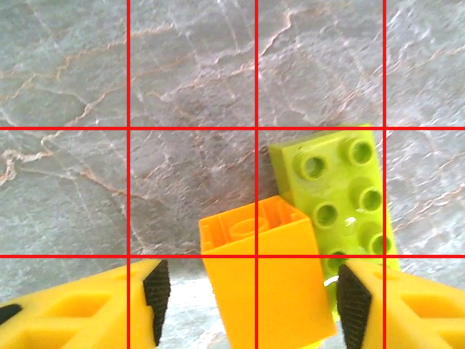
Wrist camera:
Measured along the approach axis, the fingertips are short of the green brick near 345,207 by 17 mm.
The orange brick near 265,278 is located 8 mm from the end effector's fingertips.
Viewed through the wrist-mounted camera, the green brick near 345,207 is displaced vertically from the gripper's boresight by 13 mm up.
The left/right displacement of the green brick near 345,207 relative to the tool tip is 30 mm to the right.
